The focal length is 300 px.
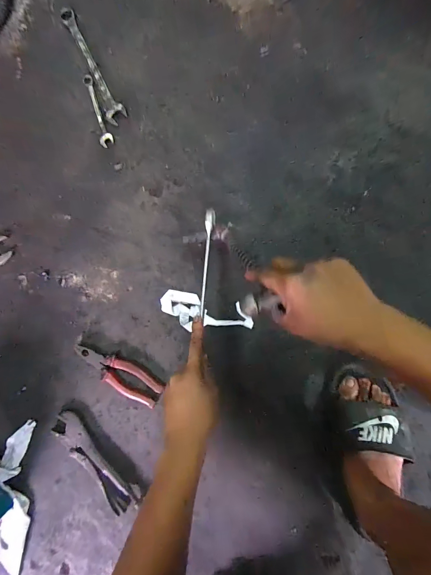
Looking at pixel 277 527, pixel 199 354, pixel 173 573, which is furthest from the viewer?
pixel 277 527

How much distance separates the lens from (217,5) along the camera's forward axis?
66.4 centimetres

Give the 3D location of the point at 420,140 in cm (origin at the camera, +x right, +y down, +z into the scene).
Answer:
(38.1, -27.3, 56.0)

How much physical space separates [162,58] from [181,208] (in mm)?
344

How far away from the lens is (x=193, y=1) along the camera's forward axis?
0.67 metres

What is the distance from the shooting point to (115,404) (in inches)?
23.40

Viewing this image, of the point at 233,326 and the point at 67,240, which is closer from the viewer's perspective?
the point at 233,326

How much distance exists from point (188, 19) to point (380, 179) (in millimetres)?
546

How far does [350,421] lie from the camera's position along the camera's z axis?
20.93 inches

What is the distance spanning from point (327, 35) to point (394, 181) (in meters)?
0.34

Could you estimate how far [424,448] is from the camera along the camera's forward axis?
1.723 feet

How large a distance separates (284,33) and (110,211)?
1.739 feet

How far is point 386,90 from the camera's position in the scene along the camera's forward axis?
0.58 metres

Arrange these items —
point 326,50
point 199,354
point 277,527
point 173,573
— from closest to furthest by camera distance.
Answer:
point 173,573 → point 199,354 → point 277,527 → point 326,50

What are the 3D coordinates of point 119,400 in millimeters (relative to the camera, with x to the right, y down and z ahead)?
(-191, 225, 596)

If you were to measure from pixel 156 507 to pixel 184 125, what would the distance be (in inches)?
26.27

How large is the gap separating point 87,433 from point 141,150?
59.3 centimetres

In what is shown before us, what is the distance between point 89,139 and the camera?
654mm

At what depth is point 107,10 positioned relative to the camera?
0.68 meters

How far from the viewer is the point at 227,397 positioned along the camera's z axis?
585 millimetres

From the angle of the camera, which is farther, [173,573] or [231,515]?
[231,515]

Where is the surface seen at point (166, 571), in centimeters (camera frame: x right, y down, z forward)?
(-5.0, 29.0, 30.7)
